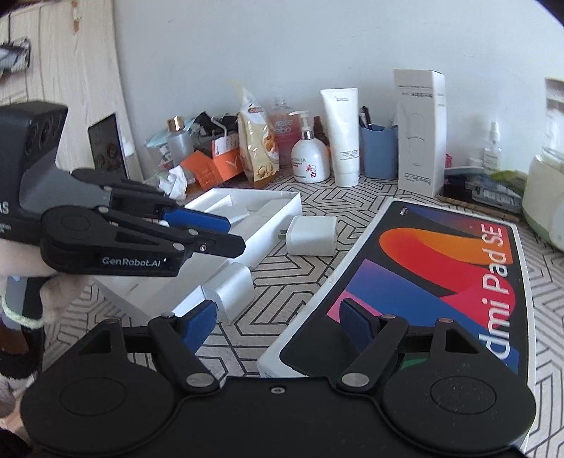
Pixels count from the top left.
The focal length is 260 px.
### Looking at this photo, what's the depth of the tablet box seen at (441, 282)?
17.6 cm

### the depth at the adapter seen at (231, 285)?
22.5 cm

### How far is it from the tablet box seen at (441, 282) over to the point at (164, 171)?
66.6 cm

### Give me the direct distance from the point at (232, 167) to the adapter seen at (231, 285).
38.5 cm

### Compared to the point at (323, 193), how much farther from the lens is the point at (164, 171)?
17.5 cm

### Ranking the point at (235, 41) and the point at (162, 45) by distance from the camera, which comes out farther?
The point at (162, 45)

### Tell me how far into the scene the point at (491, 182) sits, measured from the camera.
35.1 cm

